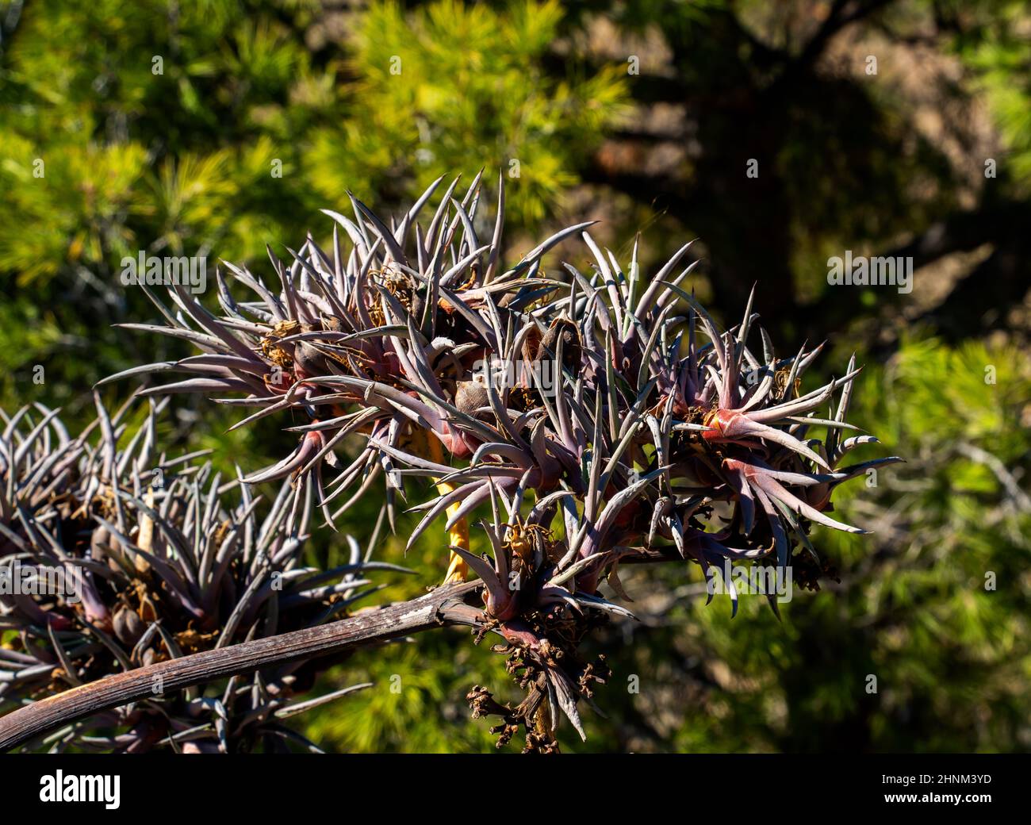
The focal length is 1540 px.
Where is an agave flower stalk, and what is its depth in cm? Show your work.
Location: (539, 435)
Opposite edges: (150, 293), (855, 528)
Span in the image = √((855 − 150)² + (528 − 293)²) = 743 px
Physical span ≈ 37.0 cm
Distance = focal length × physical span / span in the image = 1540 × 37.0 / 743 = 76.7 cm
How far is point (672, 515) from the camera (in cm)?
73.5
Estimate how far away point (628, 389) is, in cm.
76.0
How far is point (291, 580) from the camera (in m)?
0.916
